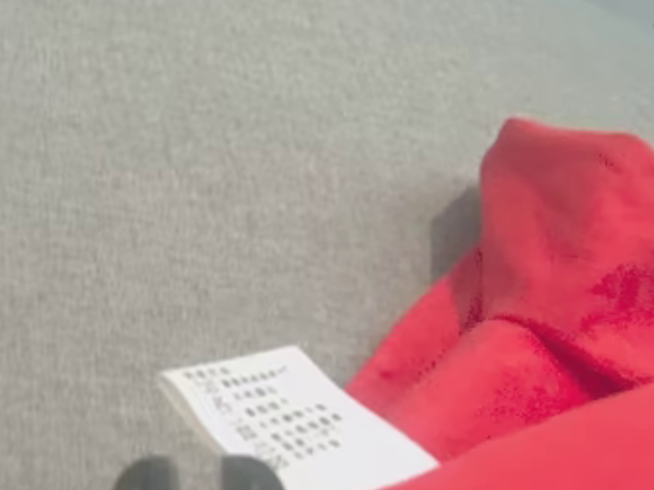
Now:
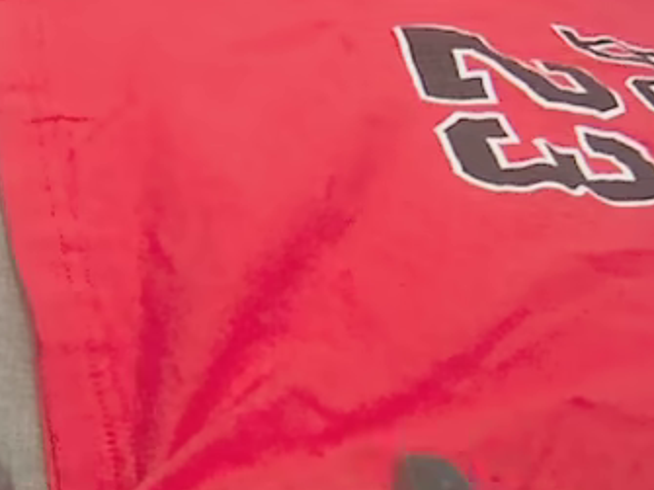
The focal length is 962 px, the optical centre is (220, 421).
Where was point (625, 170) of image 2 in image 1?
hidden
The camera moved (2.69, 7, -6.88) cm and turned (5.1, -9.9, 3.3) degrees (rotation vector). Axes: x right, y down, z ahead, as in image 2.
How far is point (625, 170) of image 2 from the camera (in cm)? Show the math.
Match in image 1: hidden, so can't triangulate
Estimated depth ≈ 31.2 cm
